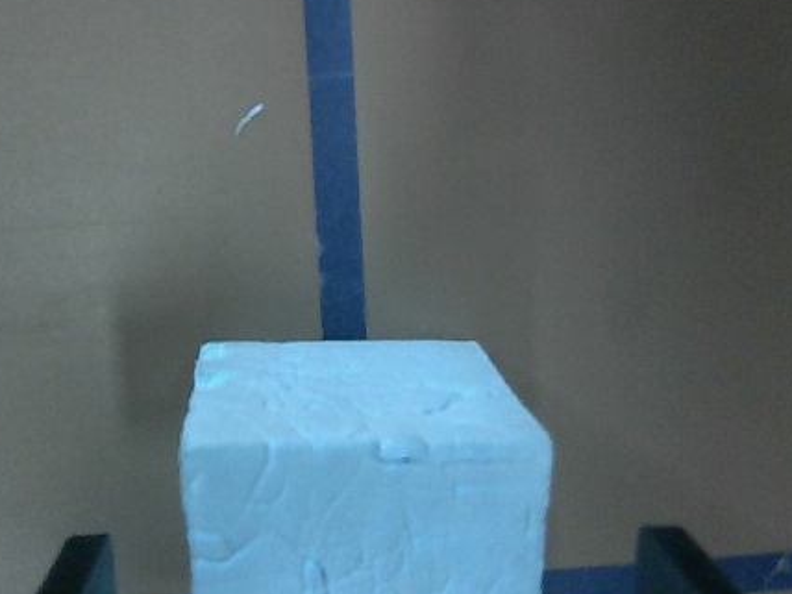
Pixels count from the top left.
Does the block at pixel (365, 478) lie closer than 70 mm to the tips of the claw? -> yes
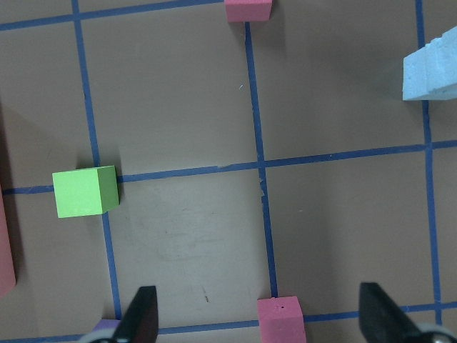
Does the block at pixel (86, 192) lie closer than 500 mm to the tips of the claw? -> yes
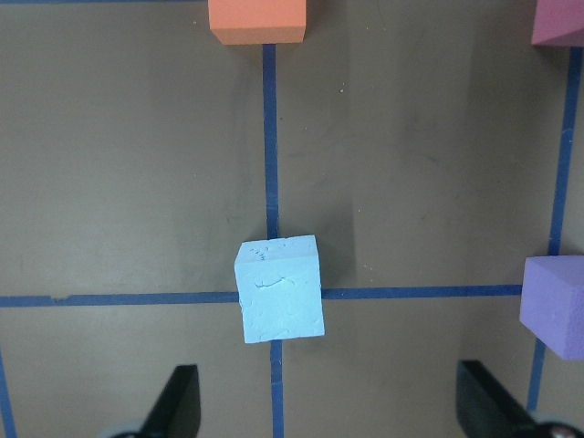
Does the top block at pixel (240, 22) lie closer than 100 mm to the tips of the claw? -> no
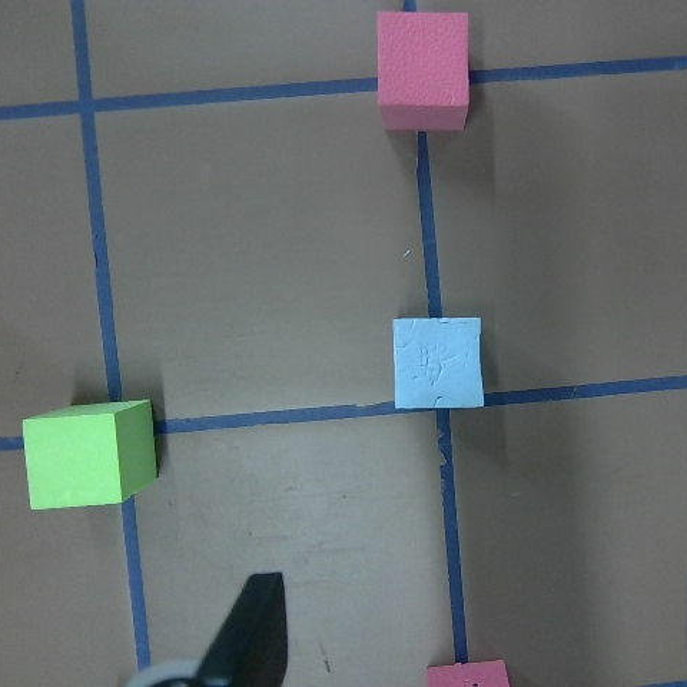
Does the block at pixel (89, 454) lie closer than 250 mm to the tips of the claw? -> no
